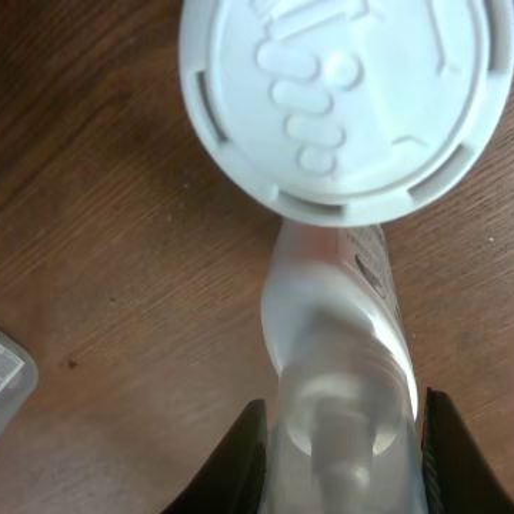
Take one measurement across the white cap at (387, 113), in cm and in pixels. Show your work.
Actual size ≈ 3.3 cm
Opposite edges: (189, 113), (500, 113)
Size in the image = 500 - 189 = 311 px
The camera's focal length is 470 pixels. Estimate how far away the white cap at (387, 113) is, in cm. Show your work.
Distance from the camera = focal length * actual size / size in the image = 470 * 3.3 / 311 = 5.0 cm
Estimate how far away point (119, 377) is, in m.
0.24
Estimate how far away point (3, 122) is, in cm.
18.5
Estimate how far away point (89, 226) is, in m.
0.20
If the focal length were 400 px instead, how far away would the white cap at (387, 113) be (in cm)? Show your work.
Distance from the camera = focal length * actual size / size in the image = 400 * 3.3 / 311 = 4.2 cm
